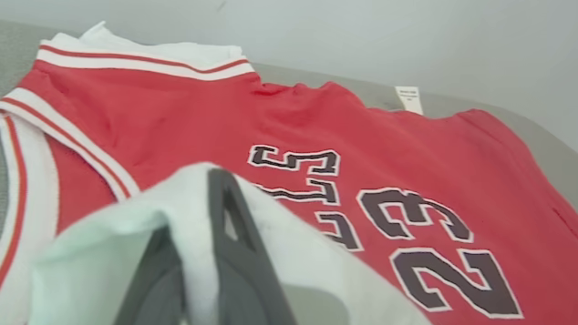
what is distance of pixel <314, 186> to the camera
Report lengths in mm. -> about 286 mm
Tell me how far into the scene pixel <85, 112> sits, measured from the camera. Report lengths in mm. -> about 245 mm
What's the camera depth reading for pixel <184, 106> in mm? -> about 293 mm
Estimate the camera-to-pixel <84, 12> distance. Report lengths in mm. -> about 480 mm
